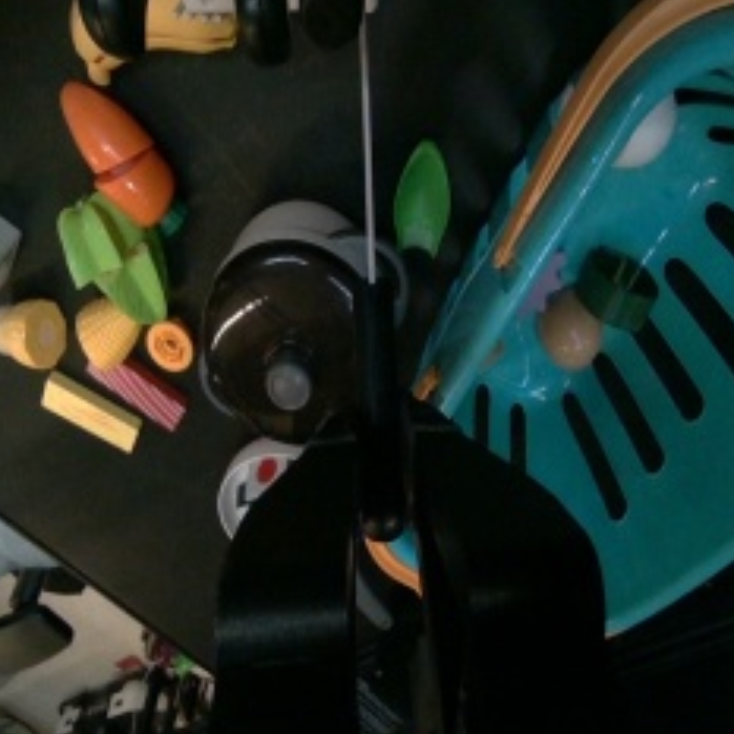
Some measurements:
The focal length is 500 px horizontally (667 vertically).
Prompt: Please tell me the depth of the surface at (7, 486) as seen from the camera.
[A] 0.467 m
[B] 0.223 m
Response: [A] 0.467 m

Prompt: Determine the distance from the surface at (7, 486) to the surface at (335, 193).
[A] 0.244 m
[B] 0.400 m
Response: [B] 0.400 m

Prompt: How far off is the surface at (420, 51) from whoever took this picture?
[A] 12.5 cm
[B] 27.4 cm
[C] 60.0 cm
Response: [B] 27.4 cm

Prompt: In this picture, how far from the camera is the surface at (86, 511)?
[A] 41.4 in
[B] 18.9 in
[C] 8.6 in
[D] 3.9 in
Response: [B] 18.9 in

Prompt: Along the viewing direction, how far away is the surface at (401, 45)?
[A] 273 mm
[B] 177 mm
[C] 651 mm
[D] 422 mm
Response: [A] 273 mm

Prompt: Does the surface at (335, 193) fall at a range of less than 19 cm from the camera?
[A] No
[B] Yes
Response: [A] No

